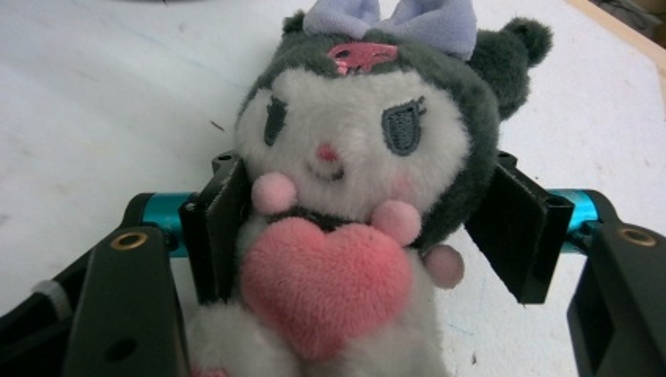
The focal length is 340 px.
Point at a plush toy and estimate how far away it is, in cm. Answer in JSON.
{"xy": [382, 98], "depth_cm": 7.3}
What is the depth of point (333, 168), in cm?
7.3
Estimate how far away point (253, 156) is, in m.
0.08
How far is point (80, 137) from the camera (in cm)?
10.6
